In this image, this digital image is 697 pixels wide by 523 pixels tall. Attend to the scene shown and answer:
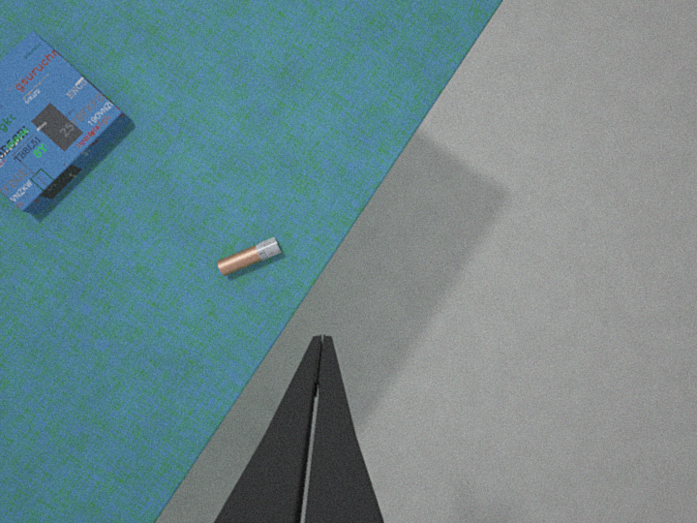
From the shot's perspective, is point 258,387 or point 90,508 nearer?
point 90,508

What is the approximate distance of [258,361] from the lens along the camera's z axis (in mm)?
415

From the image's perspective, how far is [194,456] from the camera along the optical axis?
40.7cm

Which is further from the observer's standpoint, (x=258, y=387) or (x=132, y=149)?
(x=258, y=387)

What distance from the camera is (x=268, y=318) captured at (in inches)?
16.41

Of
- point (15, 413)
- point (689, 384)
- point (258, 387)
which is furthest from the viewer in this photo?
point (689, 384)

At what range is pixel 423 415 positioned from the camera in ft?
3.44

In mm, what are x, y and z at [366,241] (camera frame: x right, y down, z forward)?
(49, -55, 1053)

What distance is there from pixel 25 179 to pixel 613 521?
4.964ft

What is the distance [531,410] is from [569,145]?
760 millimetres

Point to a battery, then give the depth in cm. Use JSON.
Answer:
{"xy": [249, 257], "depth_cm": 39.9}

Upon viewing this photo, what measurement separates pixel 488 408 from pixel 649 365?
488 mm

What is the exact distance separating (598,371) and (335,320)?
76.4 centimetres

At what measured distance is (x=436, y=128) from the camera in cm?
107.6

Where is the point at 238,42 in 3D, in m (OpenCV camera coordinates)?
(-0.122, -0.243, 0.423)

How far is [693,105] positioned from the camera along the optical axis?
3.716 ft

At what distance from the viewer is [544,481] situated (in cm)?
106.8

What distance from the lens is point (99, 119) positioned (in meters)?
0.39

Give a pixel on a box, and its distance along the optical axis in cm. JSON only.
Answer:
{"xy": [48, 123], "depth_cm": 38.7}
